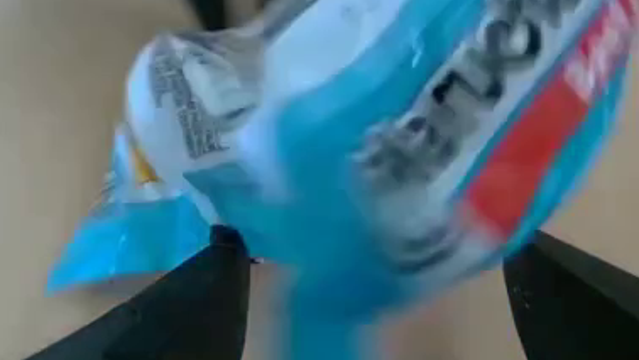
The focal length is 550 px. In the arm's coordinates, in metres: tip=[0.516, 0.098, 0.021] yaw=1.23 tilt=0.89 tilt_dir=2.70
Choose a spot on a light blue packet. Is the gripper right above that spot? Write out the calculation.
Light blue packet: pixel (455, 102)
Going straight down, the gripper lands at: (370, 262)
Gap right in the image ~ 0.004 m
Gap up in the image ~ 0.009 m
Image right, in the arm's axes = (cos(yaw), sin(yaw)) = (cos(1.23), sin(1.23)) = (0.334, 0.942)
Image up, in the arm's axes = (-sin(yaw), cos(yaw)) = (-0.942, 0.334)
Move = gap right * image right + gap up * image up = 0.004 * (0.334, 0.942) + 0.009 * (-0.942, 0.334) = (-0.007, 0.007) m
Goal = tip + move = (0.516, 0.098) + (-0.007, 0.007) = (0.509, 0.105) m
Length of the move = sqrt((-0.007)**2 + 0.007**2) = 0.010 m
Lined up (within 0.02 m)? 0.010 < 0.02, so yes
